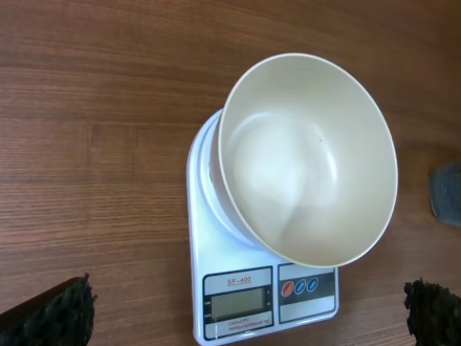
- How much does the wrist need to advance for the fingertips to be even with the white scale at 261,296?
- Around 160mm to go.
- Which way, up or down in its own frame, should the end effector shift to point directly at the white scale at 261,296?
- Move down.
